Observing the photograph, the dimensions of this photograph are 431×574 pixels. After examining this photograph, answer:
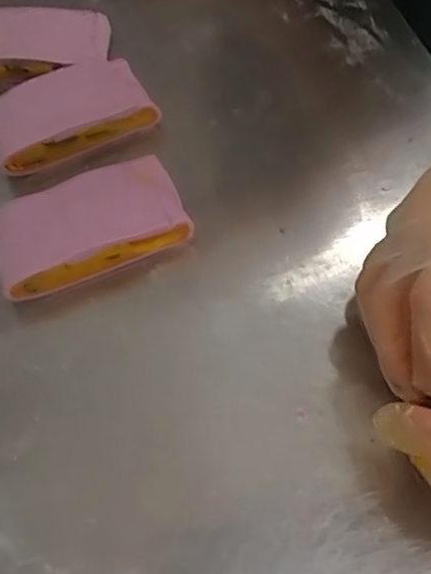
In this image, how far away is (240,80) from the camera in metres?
0.41

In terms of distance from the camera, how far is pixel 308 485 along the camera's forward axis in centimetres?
27.2

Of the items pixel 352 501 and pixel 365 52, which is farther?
pixel 365 52

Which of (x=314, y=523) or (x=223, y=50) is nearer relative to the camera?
(x=314, y=523)

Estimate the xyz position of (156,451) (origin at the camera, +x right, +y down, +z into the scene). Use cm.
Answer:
(-2.9, 8.1, 28.1)

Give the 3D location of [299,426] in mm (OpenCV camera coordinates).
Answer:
(41, 69, 286)

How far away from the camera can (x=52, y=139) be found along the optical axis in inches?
13.84

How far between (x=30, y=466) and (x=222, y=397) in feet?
0.33

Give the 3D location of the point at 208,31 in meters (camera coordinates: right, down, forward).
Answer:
(-0.006, -0.203, 0.451)

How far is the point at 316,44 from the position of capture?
430 mm

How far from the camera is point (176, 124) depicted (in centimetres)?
39.0

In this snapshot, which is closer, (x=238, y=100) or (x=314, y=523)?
(x=314, y=523)

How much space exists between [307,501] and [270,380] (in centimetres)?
6.1

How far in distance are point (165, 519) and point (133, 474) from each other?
26mm

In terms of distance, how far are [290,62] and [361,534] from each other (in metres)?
0.32

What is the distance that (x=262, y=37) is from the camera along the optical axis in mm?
445

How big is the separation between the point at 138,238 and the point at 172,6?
25.8 cm

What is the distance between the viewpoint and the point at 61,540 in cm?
25.5

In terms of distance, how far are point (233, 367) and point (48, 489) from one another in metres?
0.11

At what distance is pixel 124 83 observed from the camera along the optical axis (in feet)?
1.26

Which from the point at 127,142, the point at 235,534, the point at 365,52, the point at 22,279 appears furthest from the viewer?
the point at 365,52

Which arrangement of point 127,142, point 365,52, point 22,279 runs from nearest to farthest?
point 22,279 < point 127,142 < point 365,52

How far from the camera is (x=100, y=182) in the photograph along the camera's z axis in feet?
1.09
